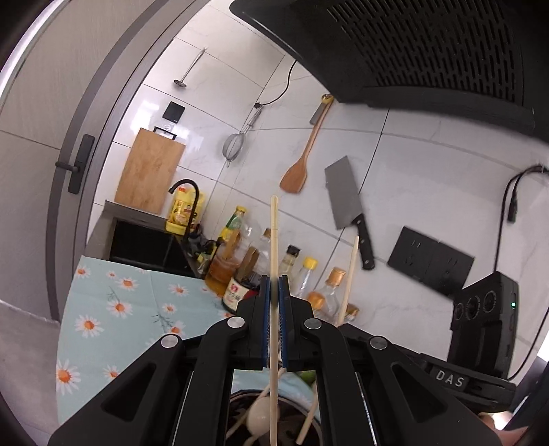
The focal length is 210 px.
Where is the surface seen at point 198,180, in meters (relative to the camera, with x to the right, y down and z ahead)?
(-0.401, -0.254, 1.028)

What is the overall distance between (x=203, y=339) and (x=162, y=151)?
1.01 m

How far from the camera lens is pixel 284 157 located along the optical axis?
28.50 inches

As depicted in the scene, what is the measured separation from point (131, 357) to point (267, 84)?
51.63 inches

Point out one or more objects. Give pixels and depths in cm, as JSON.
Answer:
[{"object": "utensil pot", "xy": [240, 405], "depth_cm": 14.6}]

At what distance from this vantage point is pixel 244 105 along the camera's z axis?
1.00m

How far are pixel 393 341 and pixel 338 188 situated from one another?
383mm

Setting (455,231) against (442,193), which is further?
(442,193)

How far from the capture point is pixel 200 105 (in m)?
0.87

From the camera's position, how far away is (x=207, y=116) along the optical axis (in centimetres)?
91.6

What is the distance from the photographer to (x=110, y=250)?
0.52 m

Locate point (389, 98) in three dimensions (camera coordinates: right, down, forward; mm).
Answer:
(297, -340, 416)

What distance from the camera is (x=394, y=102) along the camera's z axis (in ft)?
1.38

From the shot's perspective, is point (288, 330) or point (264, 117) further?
point (264, 117)

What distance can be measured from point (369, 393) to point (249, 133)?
107.3 cm

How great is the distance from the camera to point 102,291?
34.8cm

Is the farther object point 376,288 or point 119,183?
point 119,183

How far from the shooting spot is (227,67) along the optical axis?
0.86 m
